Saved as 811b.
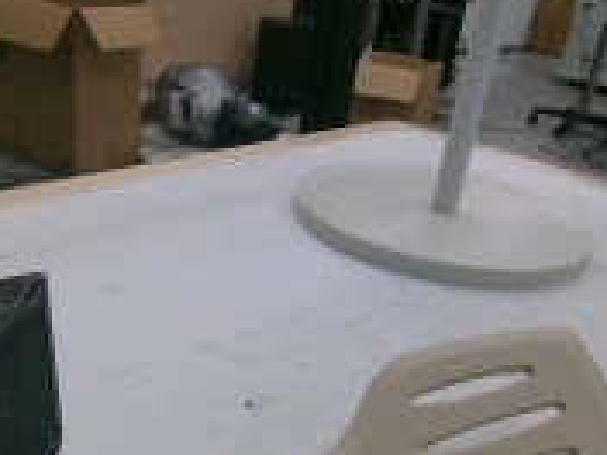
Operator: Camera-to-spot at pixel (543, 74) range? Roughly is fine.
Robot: 4917 mm.
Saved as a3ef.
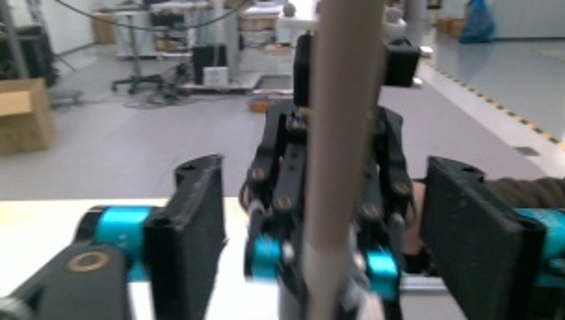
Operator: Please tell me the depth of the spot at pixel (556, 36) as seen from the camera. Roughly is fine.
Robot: 5202 mm.
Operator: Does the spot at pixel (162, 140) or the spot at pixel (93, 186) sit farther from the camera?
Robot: The spot at pixel (162, 140).
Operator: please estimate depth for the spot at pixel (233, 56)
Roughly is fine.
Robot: 3425 mm.
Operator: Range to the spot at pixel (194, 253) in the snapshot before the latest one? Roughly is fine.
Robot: 443 mm.
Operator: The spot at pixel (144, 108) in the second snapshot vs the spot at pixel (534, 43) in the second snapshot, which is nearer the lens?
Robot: The spot at pixel (144, 108) in the second snapshot.
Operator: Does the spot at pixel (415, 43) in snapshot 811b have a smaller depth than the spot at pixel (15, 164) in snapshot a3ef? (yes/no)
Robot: No.
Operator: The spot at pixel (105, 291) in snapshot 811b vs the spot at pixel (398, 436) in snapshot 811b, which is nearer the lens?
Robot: The spot at pixel (398, 436) in snapshot 811b.
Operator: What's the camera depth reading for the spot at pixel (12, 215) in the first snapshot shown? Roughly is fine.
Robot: 461 mm.
